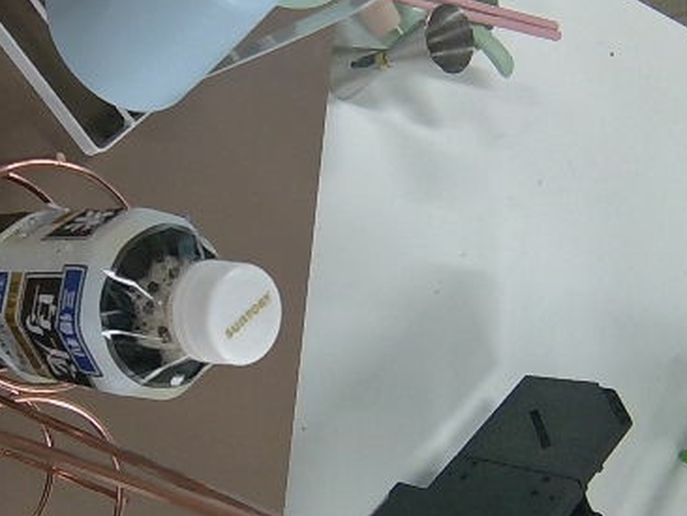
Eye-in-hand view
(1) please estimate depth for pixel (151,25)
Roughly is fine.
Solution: 0.34 m
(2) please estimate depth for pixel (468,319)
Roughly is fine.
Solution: 0.78 m
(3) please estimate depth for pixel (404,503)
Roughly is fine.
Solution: 0.69 m
